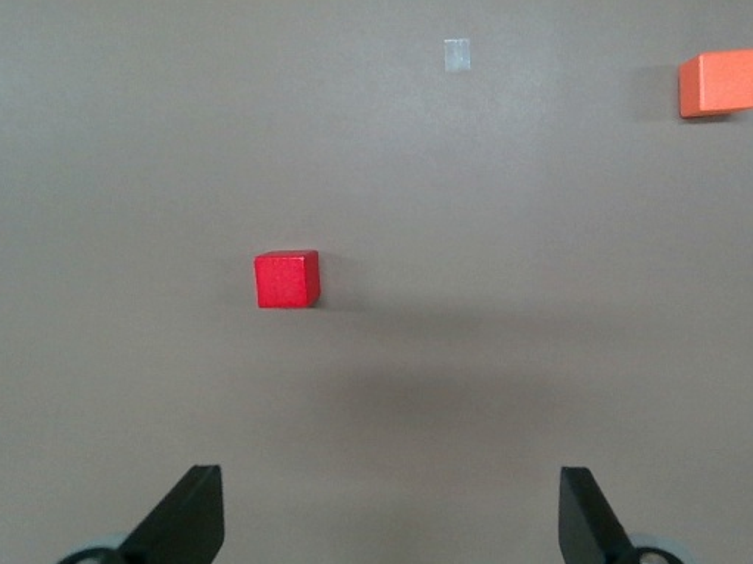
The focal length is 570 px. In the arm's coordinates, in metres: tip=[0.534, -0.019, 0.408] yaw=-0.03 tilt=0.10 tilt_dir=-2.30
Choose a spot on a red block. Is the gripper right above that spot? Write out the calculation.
Red block: at (286, 280)
Going straight down, the gripper lands at: (446, 256)
Error right in the picture ~ -0.149 m
Error up in the picture ~ -0.012 m
Picture right, in the arm's axes = (cos(yaw), sin(yaw)) = (cos(-0.03), sin(-0.03)) = (1.000, -0.030)
Picture up, in the arm's axes = (-sin(yaw), cos(yaw)) = (0.030, 1.000)
Move = error right * picture right + error up * picture up = -0.149 * (1.000, -0.030) + (-0.012) * (0.030, 1.000) = (-0.149, -0.008) m
Goal = tip + move = (0.534, -0.019) + (-0.149, -0.008) = (0.385, -0.027) m
Distance to move = sqrt((-0.149)**2 + (-0.008)**2) = 0.149 m
Lined up (within 0.02 m)? 0.149 >= 0.02, so no
